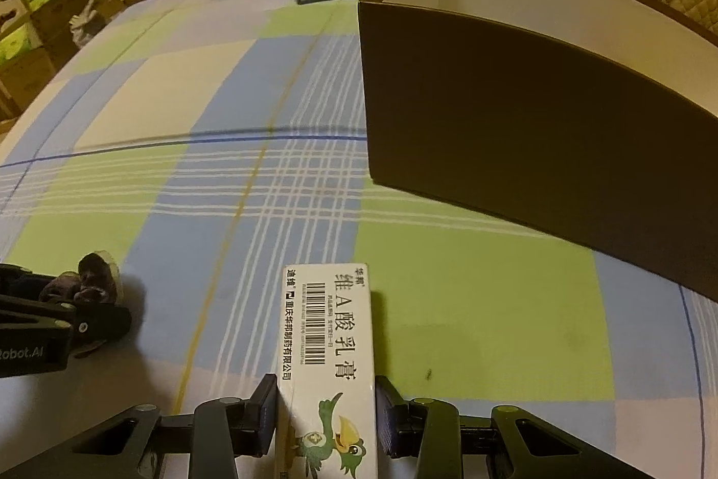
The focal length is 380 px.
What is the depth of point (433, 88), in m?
0.155
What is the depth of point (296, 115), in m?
0.275
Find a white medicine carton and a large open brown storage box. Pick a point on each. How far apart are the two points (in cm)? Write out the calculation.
White medicine carton: pixel (328, 348), depth: about 13.8 cm
Large open brown storage box: pixel (530, 133), depth: about 15.0 cm
Offset in the image plane: about 13.5 cm
Depth offset = 15.0 - 13.8 = 1.2 cm
Distance = sqrt(offset in the image plane^2 + depth offset^2) = sqrt(13.5^2 + 1.2^2) = 13.6 cm
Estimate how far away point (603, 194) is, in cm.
15.6
